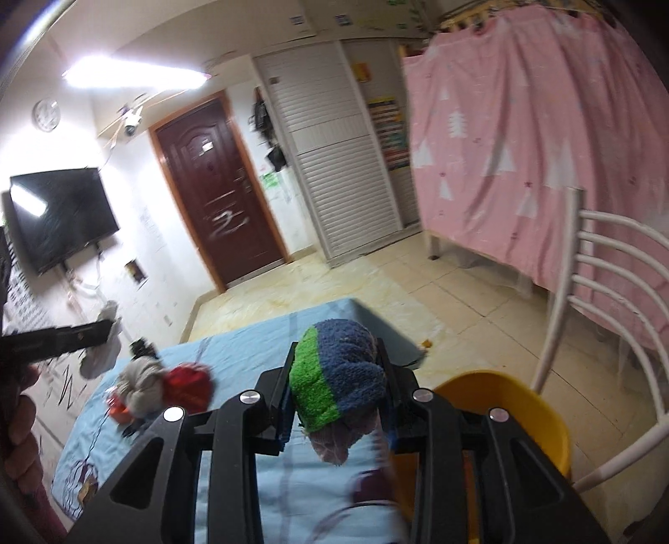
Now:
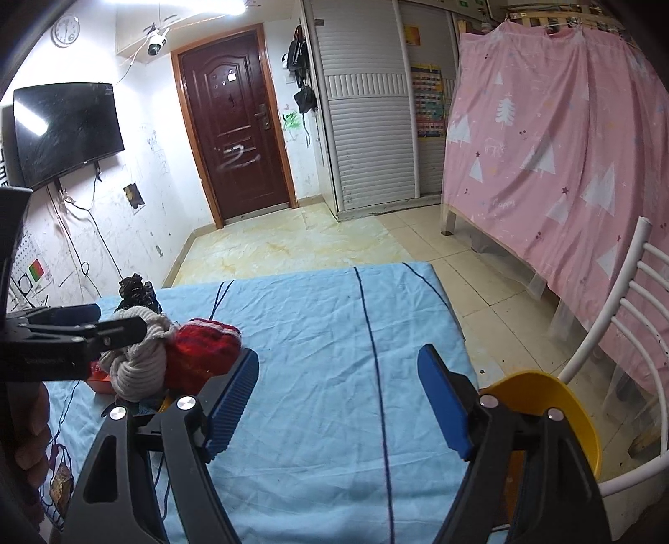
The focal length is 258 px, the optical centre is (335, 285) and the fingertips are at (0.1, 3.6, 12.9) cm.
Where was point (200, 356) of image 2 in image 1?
[183, 385]
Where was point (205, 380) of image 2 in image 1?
[187, 399]
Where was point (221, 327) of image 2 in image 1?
[197, 366]
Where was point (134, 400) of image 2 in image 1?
[142, 416]
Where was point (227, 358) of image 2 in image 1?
[202, 386]
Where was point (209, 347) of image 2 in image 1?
[189, 379]
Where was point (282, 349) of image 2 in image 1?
[237, 377]
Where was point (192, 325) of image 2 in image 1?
[179, 367]
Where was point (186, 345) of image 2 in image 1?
[174, 380]
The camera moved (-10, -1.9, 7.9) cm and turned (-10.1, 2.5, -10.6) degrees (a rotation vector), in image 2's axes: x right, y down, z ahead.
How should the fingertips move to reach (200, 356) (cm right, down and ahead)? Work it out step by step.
Same point in image 1: (183, 385)
Lens distortion: too large to triangulate
Depth ≈ 17.9 cm
Right of the camera ≈ -10.8 cm
Down from the camera ≈ 5.7 cm
Offset = (right, down, depth) − fingertips = (-10.8, 5.7, 17.9) − (0.1, 3.6, 12.9) = (-10.9, 2.1, 5.0) cm
Between the fingers? no
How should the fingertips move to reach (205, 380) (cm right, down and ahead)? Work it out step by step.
Same point in image 1: (187, 399)
Lens distortion: too large to triangulate
Depth ≈ 17.1 cm
Right of the camera ≈ -10.1 cm
Down from the camera ≈ 7.4 cm
Offset = (right, down, depth) − fingertips = (-10.1, 7.4, 17.1) − (0.1, 3.6, 12.9) = (-10.2, 3.8, 4.2) cm
Between the fingers? no
